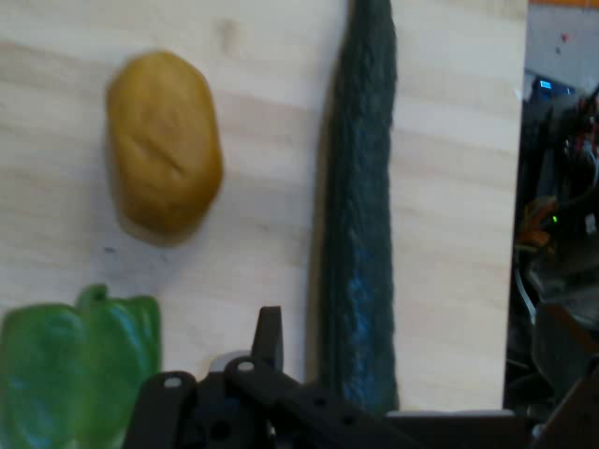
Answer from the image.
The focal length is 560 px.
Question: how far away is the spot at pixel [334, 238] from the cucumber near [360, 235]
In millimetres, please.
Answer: 14 millimetres.

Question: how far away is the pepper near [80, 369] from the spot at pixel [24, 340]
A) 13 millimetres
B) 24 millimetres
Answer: B) 24 millimetres

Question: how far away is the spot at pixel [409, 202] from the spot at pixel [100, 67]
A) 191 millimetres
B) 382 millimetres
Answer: A) 191 millimetres

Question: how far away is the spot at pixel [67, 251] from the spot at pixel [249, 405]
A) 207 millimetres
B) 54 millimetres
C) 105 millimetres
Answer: A) 207 millimetres

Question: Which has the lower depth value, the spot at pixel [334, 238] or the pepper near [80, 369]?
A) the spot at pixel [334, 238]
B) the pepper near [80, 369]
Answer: B) the pepper near [80, 369]

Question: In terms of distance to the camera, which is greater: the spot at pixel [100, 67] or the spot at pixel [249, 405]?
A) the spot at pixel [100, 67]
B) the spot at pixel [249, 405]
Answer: A) the spot at pixel [100, 67]

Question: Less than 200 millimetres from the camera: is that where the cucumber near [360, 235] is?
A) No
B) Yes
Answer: A) No

